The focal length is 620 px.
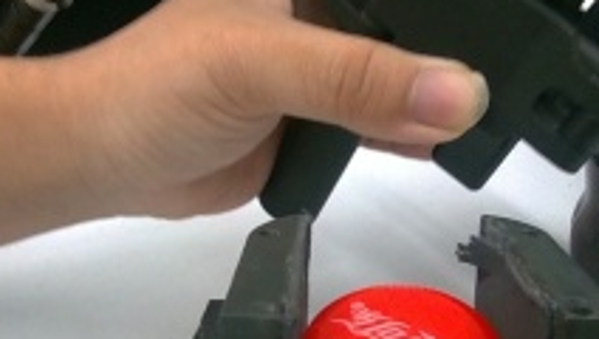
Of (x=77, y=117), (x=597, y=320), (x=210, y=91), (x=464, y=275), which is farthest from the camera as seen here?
(x=464, y=275)

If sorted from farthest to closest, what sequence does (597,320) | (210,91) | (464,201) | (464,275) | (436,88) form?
(464,201) > (464,275) > (210,91) > (436,88) > (597,320)

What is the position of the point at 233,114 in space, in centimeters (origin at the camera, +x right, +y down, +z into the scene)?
(-1.6, -1.3, 15.8)

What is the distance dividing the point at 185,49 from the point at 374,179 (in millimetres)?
167

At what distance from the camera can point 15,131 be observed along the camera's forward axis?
7.19 inches

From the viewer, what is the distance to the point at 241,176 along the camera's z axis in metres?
0.197

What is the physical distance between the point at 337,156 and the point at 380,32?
58 mm

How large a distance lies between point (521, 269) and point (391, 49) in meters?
0.068

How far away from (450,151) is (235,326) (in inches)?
4.46

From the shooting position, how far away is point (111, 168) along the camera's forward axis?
18.0 centimetres

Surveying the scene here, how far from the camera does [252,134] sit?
6.66 inches

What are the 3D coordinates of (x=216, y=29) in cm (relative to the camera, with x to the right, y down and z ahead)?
(-1.9, -3.3, 15.1)

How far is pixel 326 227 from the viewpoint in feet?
0.922

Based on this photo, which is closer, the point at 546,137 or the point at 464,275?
the point at 546,137

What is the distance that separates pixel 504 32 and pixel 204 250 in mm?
185

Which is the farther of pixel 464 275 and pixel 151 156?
pixel 464 275

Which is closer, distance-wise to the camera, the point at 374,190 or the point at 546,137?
the point at 546,137

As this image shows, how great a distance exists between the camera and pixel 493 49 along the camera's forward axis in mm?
134

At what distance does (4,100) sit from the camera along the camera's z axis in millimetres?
183

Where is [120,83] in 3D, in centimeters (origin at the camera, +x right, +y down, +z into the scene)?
(-4.7, -2.2, 16.7)

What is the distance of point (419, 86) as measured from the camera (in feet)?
0.428

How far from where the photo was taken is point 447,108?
13.0 cm

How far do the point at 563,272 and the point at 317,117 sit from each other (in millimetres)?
80
